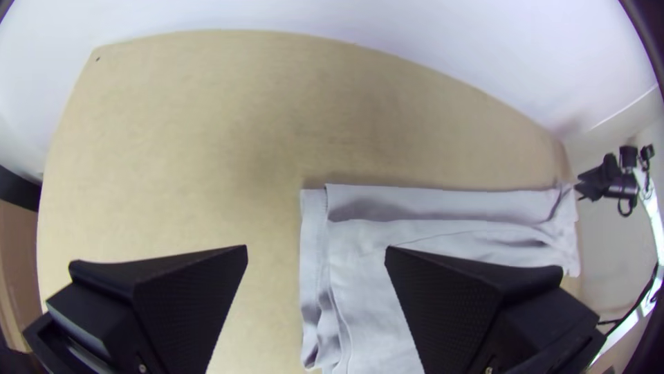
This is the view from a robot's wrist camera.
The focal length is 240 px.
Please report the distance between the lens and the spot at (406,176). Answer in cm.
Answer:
Estimated at 22.5 centimetres.
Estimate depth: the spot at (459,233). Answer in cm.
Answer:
The spot at (459,233) sits about 22.7 centimetres away.
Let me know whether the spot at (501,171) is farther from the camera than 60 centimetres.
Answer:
No
